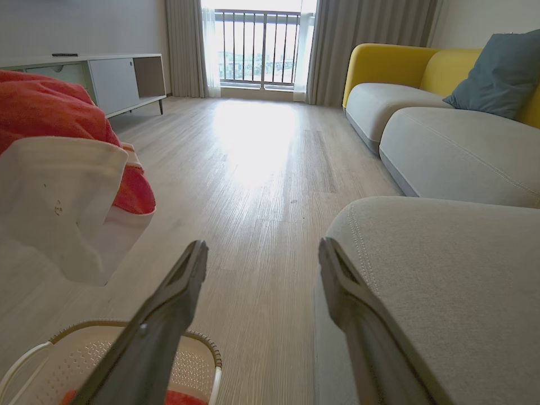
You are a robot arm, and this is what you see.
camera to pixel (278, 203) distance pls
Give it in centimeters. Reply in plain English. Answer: The camera is separated from pixel (278, 203) by 118 cm.
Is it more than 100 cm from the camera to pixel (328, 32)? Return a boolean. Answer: True
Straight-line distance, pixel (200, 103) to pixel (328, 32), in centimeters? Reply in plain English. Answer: The 3D distance between pixel (200, 103) and pixel (328, 32) comes to 161 cm.
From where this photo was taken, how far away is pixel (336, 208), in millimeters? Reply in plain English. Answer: From the viewpoint of this photo, pixel (336, 208) is 1165 mm away.
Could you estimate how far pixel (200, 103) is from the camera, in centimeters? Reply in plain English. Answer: Pixel (200, 103) appears at a camera distance of 304 cm.
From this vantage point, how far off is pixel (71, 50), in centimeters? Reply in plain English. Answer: Along the camera's viewing axis, pixel (71, 50) is 178 cm out.
